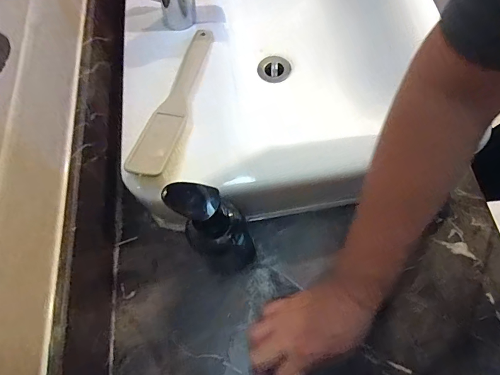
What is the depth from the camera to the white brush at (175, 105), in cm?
41.6
